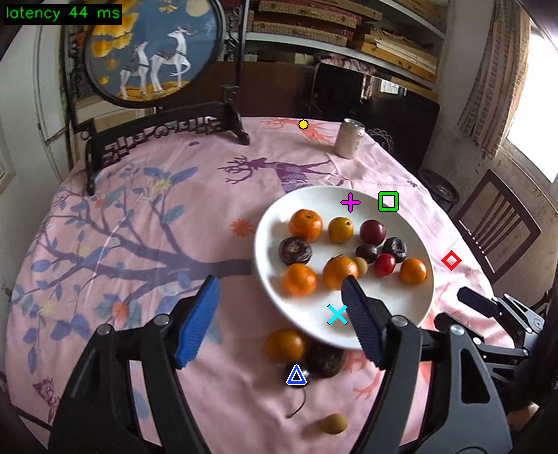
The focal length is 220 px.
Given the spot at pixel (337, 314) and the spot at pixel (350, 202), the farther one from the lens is the spot at pixel (350, 202).
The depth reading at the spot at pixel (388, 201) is 394 mm.
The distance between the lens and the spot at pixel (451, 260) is 298 mm.
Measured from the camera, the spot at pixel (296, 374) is 162 mm away.
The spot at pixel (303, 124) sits 617 mm from the camera.
